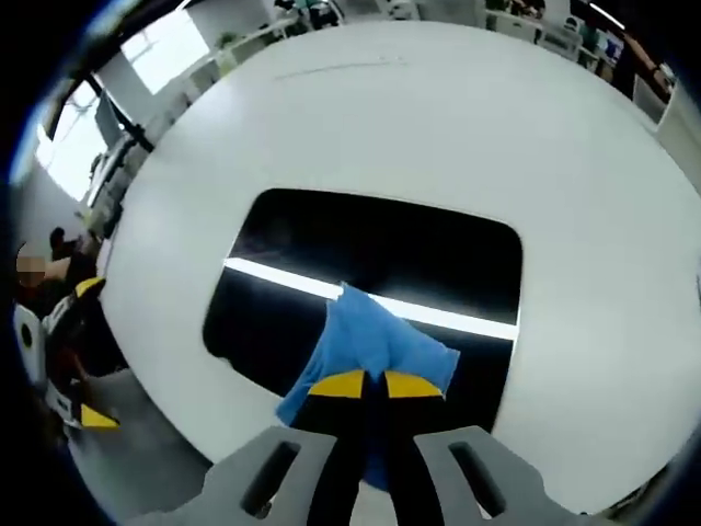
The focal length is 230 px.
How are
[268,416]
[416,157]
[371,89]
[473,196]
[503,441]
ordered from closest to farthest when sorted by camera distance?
[503,441]
[268,416]
[473,196]
[416,157]
[371,89]

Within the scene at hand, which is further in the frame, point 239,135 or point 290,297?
point 239,135

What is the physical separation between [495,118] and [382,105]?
134 mm

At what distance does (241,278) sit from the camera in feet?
0.55

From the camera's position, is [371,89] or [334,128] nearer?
[334,128]

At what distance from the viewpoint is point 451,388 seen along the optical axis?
116 millimetres

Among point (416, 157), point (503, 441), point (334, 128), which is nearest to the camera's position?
point (503, 441)

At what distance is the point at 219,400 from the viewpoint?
14.1 cm

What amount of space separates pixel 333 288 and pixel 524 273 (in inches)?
5.30

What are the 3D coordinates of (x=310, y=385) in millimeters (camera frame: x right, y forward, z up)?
(-30, 117, -66)

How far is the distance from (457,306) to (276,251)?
0.444ft

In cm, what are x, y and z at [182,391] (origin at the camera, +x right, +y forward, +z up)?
(-17.5, 14.7, -11.9)

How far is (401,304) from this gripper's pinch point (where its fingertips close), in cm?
3.7

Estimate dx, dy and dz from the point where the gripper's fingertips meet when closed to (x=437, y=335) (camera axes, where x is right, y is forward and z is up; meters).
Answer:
(0.033, 0.001, 0.015)

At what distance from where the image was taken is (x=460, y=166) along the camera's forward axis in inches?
6.87

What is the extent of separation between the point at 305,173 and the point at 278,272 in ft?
0.33

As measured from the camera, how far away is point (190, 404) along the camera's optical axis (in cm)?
14.2

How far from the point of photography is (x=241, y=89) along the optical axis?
37.0 cm

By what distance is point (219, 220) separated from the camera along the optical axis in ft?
0.67

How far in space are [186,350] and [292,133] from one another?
263mm

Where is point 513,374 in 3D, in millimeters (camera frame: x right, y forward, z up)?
(96, 115, -68)

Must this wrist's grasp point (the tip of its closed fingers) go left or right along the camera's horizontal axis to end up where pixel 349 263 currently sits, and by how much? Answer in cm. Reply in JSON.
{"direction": "left", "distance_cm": 2.1}

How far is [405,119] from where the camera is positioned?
208mm

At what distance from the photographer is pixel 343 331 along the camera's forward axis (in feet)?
0.40

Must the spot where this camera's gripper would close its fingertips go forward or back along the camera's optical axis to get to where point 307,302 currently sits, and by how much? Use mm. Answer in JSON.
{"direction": "forward", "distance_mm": 24}

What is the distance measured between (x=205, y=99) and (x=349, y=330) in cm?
81.1
